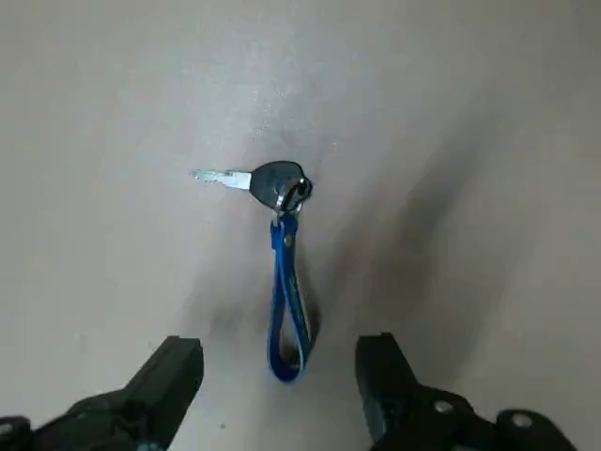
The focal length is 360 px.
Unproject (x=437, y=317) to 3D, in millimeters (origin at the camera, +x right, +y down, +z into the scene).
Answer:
(81, 53, 220)

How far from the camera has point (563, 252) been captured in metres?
0.214

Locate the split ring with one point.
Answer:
(297, 194)

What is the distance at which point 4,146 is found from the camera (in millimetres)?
207

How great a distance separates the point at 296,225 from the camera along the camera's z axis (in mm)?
211

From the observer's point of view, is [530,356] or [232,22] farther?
[530,356]

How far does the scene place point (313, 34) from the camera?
196 millimetres

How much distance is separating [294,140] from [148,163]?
3.33 inches

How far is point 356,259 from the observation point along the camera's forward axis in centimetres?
21.5

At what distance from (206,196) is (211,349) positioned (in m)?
0.094

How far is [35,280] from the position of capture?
0.219 meters

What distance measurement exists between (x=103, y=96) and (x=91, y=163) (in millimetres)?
39

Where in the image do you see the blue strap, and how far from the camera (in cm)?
[278, 302], 21.6 cm

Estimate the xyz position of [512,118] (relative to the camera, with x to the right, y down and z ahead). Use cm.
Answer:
(11.7, -6.2, 20.2)

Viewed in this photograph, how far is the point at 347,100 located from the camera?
20.2 centimetres

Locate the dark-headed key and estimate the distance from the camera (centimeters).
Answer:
(275, 182), 20.3 centimeters

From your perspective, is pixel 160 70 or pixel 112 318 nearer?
pixel 160 70

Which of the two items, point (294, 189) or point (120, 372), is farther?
point (120, 372)

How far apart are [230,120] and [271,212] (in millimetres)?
57

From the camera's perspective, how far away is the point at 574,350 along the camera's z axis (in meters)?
0.223
